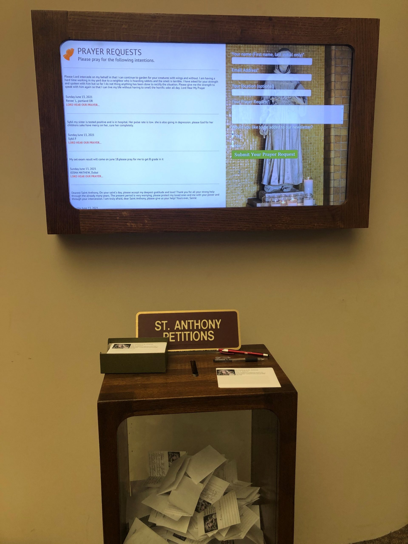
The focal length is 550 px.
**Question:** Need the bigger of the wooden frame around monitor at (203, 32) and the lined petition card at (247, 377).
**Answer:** The wooden frame around monitor.

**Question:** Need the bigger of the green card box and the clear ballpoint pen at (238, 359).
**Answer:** The green card box.

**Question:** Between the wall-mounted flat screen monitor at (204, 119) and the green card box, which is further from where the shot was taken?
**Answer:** The wall-mounted flat screen monitor.

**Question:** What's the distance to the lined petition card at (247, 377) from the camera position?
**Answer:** About 1.38 m.

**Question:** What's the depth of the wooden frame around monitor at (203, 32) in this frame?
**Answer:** About 1.56 m.

